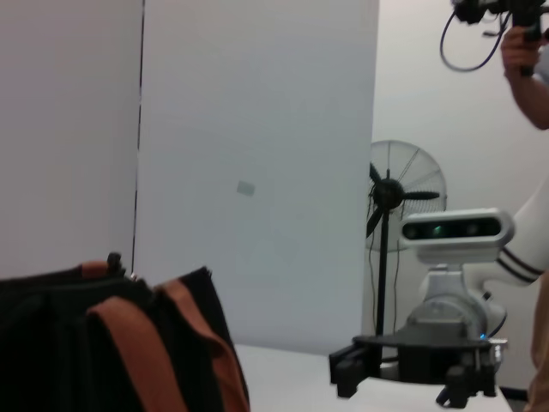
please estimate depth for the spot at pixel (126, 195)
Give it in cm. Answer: 90.6 cm, roughly.
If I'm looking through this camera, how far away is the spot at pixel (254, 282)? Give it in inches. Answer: Estimated at 34.9 in.
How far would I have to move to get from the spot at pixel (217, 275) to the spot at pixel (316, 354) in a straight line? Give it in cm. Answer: approx 21.3 cm
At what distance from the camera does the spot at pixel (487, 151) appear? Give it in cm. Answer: Close to 262.6 cm.
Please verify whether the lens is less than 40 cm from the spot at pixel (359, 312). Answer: No.
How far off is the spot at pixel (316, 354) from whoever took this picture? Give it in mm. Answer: About 859 mm from the camera.
